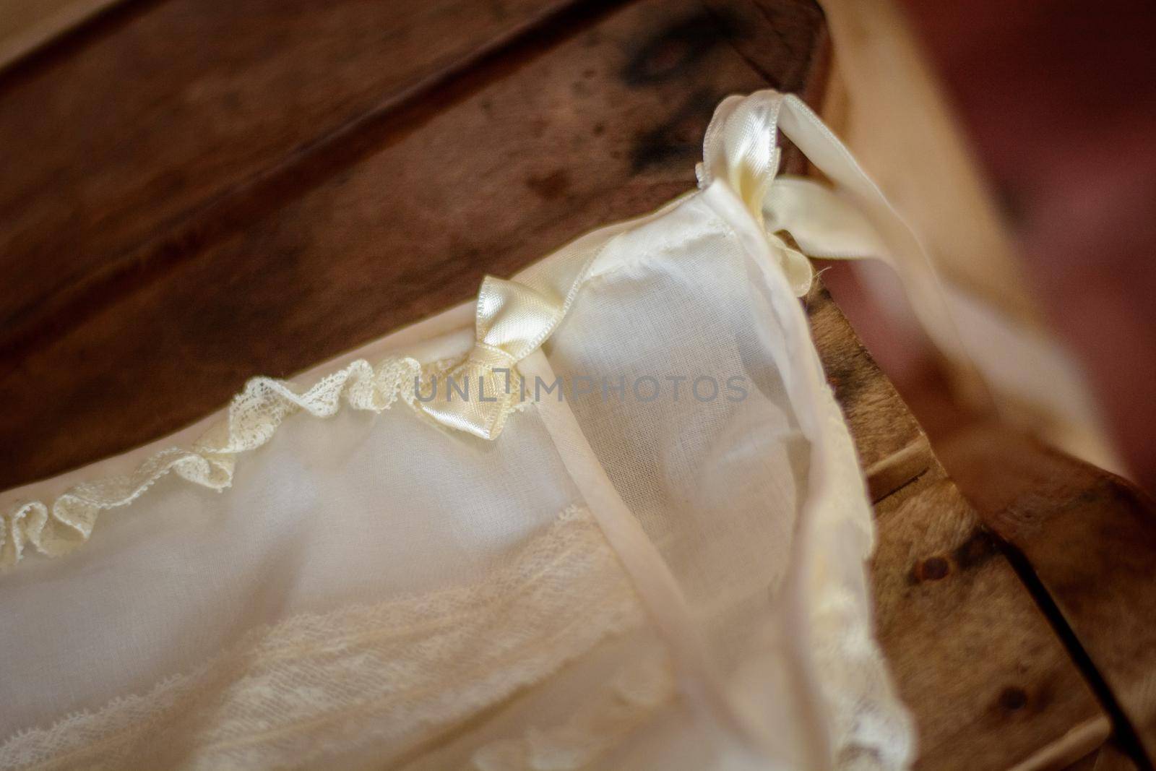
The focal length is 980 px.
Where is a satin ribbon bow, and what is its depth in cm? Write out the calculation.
Pixel: (494, 358)
Edges: (456, 428), (531, 288)
Span in pixels = √((531 - 456)² + (428 - 288)²) = 159 px
Physical span ≈ 3.2 cm
Distance = focal length · physical span / span in pixels = 980 · 3.2 / 159 = 19.7 cm
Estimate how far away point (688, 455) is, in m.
0.20
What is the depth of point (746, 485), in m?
0.19
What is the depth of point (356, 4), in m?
0.26
